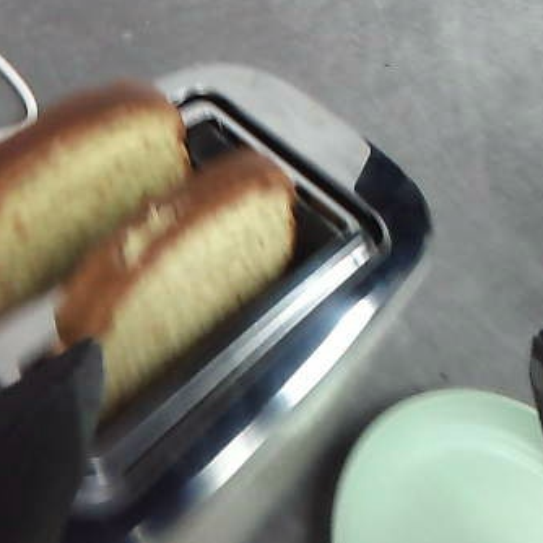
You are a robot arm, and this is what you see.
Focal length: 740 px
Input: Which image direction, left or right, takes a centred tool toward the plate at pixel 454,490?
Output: Right.
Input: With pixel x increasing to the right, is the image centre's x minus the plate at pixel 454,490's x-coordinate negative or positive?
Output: Negative.
